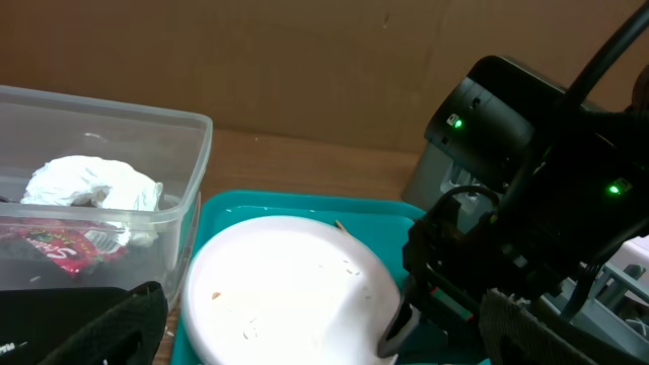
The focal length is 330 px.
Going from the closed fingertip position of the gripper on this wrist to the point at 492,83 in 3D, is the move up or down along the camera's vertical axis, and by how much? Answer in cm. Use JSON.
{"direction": "up", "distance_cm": 9.5}

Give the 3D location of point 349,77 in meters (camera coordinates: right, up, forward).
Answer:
(0.042, 0.187, 0.581)

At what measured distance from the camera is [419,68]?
59.5 centimetres

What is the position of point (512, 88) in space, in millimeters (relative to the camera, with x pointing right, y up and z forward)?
(110, 56, 193)

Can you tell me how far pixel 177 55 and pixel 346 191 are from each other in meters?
0.342

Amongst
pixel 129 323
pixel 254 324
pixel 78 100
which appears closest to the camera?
pixel 129 323

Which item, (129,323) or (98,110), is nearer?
(129,323)

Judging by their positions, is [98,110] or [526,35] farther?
[526,35]

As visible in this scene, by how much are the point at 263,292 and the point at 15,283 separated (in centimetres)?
17.4

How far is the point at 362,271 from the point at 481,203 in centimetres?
17.6

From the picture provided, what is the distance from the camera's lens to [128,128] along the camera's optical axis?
0.342 metres

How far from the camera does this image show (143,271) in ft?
0.763

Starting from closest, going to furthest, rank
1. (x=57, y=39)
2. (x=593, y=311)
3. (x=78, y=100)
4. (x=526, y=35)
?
(x=593, y=311) → (x=78, y=100) → (x=57, y=39) → (x=526, y=35)

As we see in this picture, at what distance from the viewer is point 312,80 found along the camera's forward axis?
22.56 inches

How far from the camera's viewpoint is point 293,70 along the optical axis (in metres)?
0.558

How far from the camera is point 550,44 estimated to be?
61.6cm

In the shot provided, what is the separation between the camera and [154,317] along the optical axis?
8.9cm

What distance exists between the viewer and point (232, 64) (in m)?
0.539

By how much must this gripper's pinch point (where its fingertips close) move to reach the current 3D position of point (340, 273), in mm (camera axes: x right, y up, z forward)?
(15, -56, 235)

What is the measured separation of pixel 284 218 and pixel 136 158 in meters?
0.179

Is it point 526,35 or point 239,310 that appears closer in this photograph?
point 239,310

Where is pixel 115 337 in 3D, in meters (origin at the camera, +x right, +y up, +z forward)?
(-0.047, -0.034, 0.072)

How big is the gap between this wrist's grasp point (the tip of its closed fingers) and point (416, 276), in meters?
0.124

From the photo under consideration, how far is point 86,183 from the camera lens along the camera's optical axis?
1.008ft

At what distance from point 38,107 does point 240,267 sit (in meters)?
0.252

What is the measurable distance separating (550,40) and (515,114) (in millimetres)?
571

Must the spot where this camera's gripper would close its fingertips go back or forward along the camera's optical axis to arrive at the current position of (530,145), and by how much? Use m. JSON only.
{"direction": "forward", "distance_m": 0.090}
